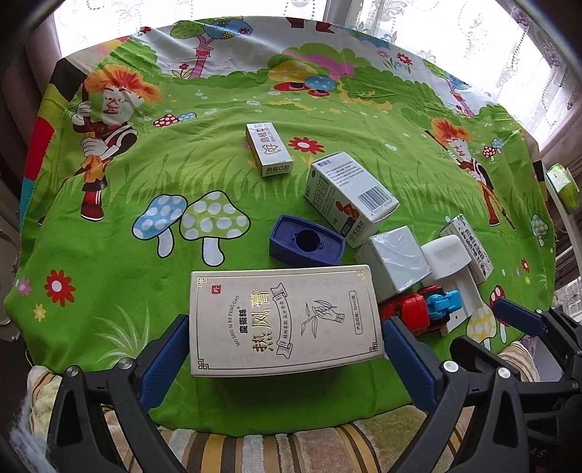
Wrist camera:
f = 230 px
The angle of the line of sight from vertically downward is 31°.
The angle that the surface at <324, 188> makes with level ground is 89°.
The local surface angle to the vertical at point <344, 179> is 89°.
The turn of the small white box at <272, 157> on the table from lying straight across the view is 72°.
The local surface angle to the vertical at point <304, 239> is 78°.
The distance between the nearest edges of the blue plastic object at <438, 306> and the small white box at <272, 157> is 15.8 centimetres.
